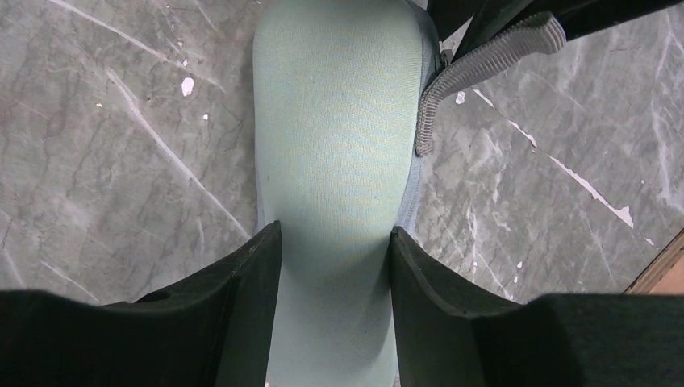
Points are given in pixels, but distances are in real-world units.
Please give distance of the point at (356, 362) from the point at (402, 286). 0.055 metres
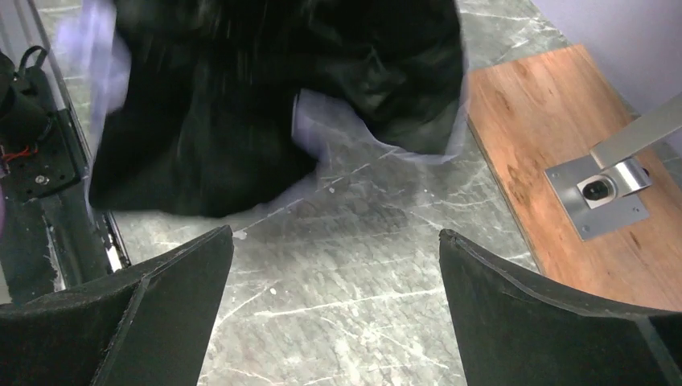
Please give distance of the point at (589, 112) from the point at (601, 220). 0.162 metres
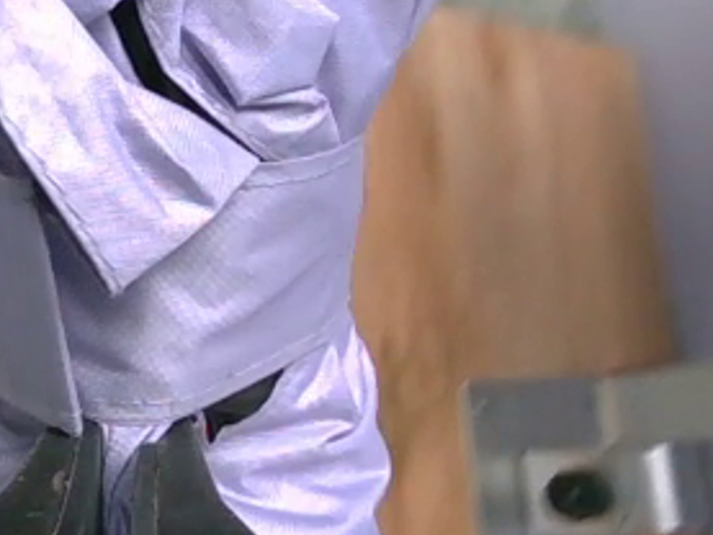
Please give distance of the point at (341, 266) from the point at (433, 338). 0.346 metres
